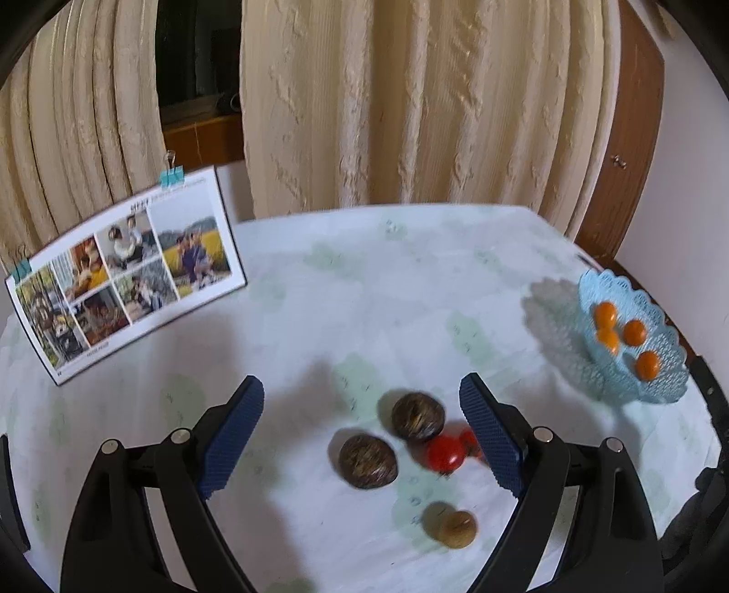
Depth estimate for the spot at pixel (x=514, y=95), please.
~53.5 cm
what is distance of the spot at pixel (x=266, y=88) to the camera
~40.8 cm
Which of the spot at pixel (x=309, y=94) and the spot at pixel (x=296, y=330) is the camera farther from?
the spot at pixel (x=309, y=94)
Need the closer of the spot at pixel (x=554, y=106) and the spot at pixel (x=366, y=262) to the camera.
the spot at pixel (x=366, y=262)
